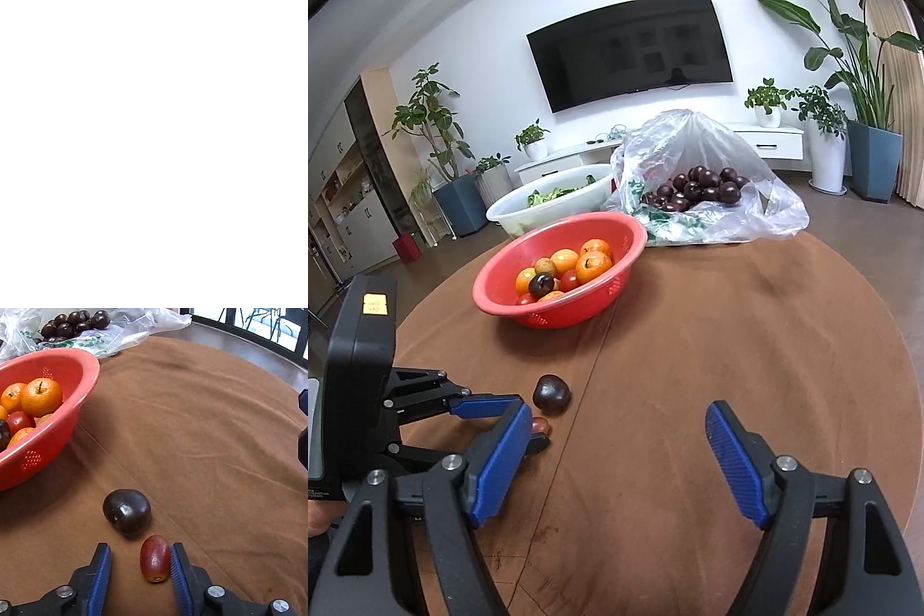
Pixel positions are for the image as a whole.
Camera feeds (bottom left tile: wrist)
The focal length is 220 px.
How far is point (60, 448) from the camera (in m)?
0.164
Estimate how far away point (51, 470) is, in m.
0.169
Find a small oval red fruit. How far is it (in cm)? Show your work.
Location: (154, 562)
Edges: (155, 534), (155, 583)
Apparent span = 583 − 534 = 49 px
Real span ≈ 2.8 cm
Distance from the camera = focal length × real span ÷ apparent span = 220 × 2.8 ÷ 49 = 12.6 cm
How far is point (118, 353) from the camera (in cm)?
29.3
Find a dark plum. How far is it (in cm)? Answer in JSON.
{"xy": [127, 511], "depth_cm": 12.3}
